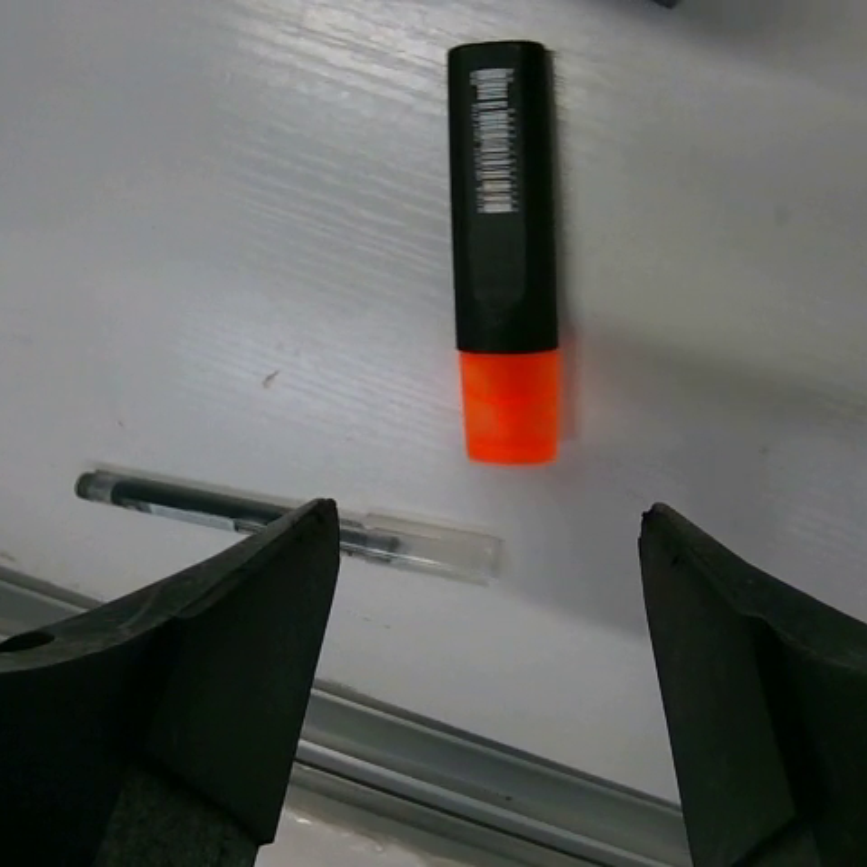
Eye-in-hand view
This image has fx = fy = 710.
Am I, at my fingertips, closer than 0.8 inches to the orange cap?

no

